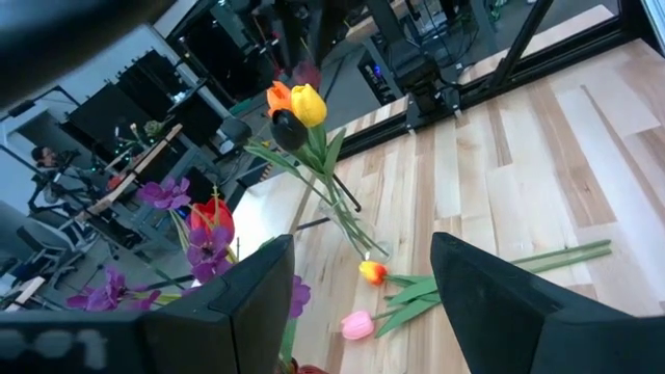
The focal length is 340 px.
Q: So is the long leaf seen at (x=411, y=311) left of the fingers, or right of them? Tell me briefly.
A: Right!
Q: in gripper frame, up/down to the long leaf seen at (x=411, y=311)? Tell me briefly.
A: A correction of 24.9 cm down.
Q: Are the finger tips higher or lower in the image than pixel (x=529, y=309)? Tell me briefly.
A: In the image, the finger tips appear higher than pixel (x=529, y=309).
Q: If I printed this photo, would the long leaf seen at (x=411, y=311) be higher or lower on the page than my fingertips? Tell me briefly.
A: In the photo, the long leaf seen at (x=411, y=311) appears lower than the fingertips.
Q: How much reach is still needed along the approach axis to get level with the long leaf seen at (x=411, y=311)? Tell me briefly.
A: 27.0 cm in the pointing direction.
